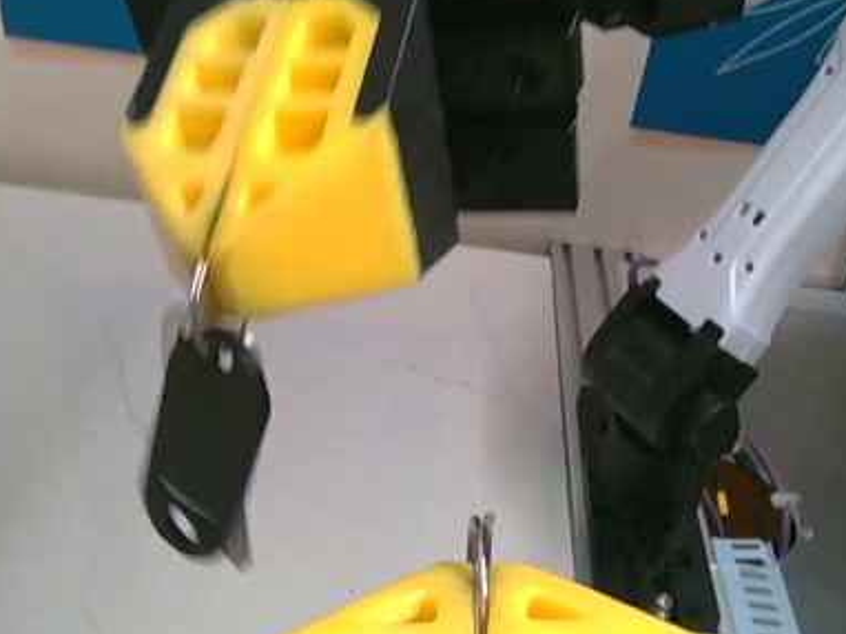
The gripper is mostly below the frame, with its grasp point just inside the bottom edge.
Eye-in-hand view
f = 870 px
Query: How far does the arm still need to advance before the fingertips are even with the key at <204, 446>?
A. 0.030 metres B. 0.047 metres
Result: B
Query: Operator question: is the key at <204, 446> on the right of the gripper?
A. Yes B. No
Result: B
